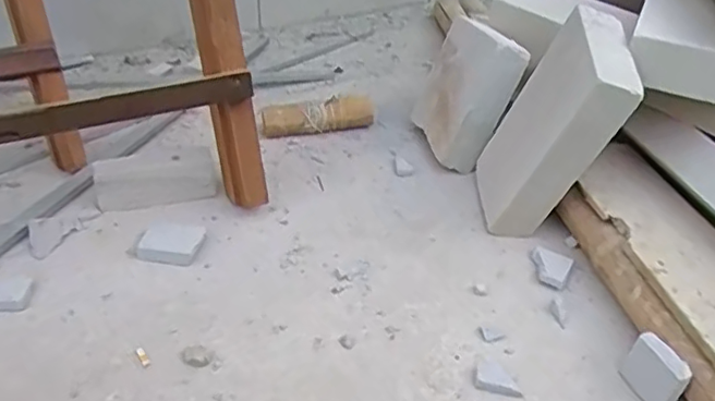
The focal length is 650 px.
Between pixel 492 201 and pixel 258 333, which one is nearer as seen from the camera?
pixel 258 333

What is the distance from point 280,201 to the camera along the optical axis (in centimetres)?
118.9

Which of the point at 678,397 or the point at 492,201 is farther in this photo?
the point at 492,201

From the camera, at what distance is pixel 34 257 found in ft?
3.38

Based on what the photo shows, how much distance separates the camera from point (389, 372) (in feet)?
2.86

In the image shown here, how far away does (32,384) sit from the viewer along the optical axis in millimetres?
822

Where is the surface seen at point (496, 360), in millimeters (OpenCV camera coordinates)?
(193, 222, 901)

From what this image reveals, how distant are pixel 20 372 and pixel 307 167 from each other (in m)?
0.66

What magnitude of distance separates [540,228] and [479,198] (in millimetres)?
139

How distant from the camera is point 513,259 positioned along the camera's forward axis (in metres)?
1.07

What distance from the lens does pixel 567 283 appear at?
1.02 metres

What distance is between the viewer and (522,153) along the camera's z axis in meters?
1.11

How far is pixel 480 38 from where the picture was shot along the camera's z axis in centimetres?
123.9

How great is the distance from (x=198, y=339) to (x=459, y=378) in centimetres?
36.3

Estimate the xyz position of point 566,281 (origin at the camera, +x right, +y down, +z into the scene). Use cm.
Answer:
(33.1, 12.9, 102.9)

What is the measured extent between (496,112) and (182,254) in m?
0.64

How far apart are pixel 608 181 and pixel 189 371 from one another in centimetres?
73.8

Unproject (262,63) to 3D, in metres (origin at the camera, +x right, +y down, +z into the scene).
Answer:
(-0.247, -0.354, 1.679)

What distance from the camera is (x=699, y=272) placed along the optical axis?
3.009 ft

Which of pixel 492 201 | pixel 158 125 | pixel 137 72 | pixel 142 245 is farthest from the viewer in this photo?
pixel 137 72

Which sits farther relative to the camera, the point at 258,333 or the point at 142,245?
the point at 142,245

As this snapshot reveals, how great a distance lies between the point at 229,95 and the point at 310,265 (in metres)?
0.30

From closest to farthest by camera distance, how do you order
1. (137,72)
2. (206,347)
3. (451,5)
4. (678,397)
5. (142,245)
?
1. (678,397)
2. (206,347)
3. (142,245)
4. (137,72)
5. (451,5)
